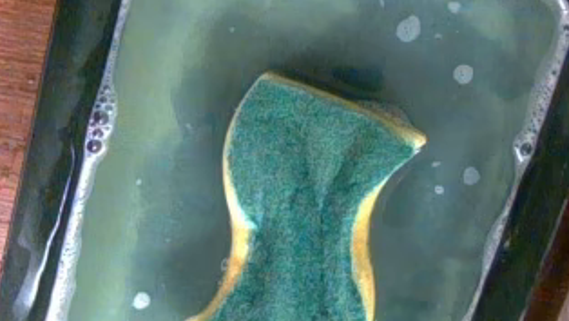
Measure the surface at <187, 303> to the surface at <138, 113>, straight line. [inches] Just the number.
3
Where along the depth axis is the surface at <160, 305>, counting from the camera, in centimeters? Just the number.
26
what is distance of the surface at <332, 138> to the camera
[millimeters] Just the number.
217
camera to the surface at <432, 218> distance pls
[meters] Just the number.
0.24
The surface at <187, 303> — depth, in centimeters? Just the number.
26
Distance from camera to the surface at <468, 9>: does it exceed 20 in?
No
